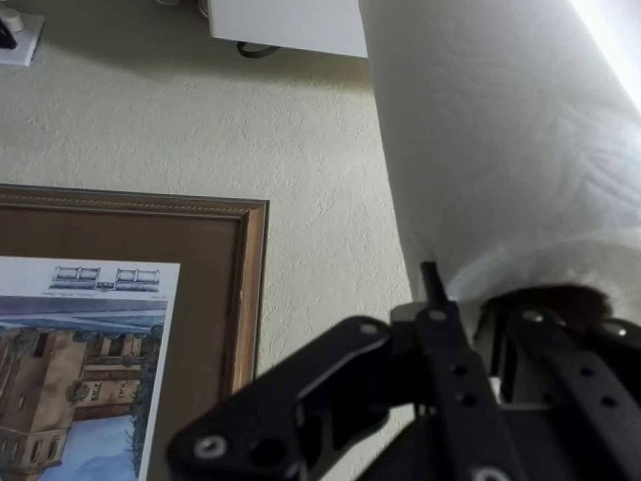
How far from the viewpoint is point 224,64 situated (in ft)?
2.723

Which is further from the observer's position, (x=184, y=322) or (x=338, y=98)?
(x=338, y=98)

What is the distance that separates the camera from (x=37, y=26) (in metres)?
0.825

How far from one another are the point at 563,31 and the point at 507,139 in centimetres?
4.0

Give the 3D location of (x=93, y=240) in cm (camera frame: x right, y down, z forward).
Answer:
(-28.8, 0.0, 65.5)

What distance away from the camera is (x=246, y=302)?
24.81 inches

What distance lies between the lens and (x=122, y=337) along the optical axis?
59.7cm

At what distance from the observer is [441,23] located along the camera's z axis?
153 mm

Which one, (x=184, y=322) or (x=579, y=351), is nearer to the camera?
(x=579, y=351)

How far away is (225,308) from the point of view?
24.63 inches

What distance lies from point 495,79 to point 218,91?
72.5cm

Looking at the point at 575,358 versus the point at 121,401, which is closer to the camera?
the point at 575,358

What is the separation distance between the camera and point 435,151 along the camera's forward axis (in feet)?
0.465

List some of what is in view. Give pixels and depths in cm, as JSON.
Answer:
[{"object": "roll", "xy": [522, 133], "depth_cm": 12.7}]

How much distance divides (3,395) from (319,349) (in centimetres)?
57.6

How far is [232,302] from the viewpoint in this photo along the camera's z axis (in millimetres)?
630

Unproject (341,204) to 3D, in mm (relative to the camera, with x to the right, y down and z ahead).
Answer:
(32, -54, 724)

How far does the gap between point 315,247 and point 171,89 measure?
350 millimetres
